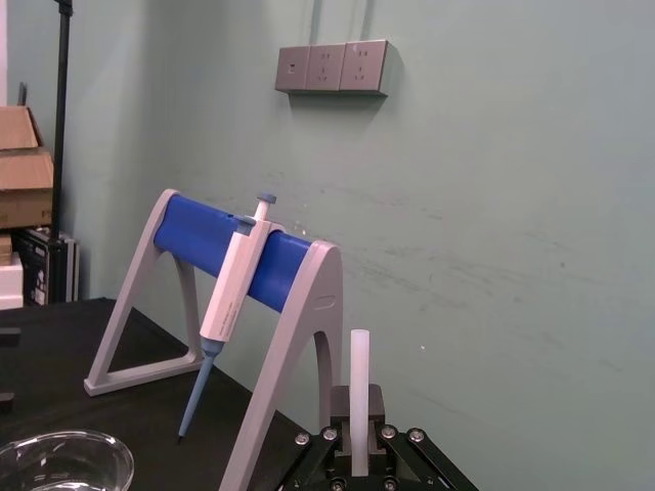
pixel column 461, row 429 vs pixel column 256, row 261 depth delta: 12.0 inches
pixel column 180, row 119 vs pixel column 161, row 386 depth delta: 23.0 inches
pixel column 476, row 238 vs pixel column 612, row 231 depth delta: 4.4 inches
